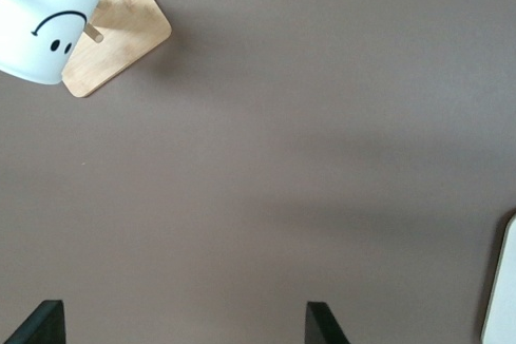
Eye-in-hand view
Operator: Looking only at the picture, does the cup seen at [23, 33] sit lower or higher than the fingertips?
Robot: Higher
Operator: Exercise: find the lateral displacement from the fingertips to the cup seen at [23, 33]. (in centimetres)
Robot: Left 11 centimetres
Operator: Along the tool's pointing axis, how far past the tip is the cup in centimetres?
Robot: Approx. 12 centimetres
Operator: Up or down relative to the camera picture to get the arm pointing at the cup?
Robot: Up
